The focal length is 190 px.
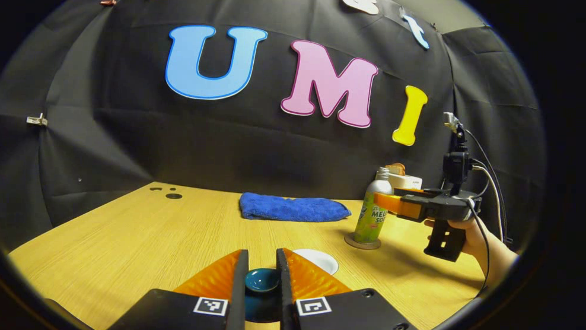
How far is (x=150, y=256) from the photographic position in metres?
0.195

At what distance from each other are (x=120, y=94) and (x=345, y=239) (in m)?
0.845

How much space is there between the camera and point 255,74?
538 mm

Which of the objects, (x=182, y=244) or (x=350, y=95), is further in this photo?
(x=350, y=95)

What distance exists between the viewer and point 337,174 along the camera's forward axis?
72.1 centimetres

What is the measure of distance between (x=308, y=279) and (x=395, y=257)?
0.350m

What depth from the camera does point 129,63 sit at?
375mm

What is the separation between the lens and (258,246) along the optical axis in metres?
0.327

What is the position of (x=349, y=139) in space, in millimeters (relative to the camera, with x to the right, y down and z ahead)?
(215, -106, 688)

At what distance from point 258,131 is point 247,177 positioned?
0.183 m

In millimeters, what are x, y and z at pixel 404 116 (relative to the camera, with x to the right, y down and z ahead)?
(507, -241, 723)

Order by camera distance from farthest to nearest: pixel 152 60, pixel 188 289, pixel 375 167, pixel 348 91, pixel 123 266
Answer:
pixel 375 167 → pixel 348 91 → pixel 152 60 → pixel 123 266 → pixel 188 289

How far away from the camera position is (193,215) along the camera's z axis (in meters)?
0.396

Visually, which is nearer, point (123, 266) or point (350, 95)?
point (123, 266)

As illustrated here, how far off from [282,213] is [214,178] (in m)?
0.280

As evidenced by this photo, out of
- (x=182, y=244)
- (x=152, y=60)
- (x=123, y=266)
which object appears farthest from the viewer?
(x=152, y=60)

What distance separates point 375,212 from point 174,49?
0.777 m

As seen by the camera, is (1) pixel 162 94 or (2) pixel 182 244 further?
(1) pixel 162 94

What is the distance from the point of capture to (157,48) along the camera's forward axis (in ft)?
1.305

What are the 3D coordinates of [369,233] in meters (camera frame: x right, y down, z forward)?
(0.179, 0.171, 0.380)

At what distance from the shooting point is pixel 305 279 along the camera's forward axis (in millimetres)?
90

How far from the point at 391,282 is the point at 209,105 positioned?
678 mm

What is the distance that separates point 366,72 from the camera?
0.634m
